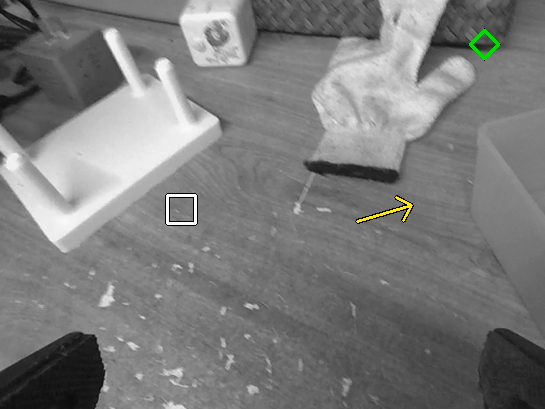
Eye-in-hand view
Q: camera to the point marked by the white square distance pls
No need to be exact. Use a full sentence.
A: The point marked by the white square is at a depth of 32 centimeters.
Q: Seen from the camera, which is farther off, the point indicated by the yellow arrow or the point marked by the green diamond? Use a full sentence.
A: Comparing how far the point indicated by the yellow arrow and the point marked by the green diamond are from the camera, the farther is the point marked by the green diamond.
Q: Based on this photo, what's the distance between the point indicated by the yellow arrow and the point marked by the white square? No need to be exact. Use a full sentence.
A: Measured in 3D, the distance from the point indicated by the yellow arrow to the point marked by the white square is 17 centimeters.
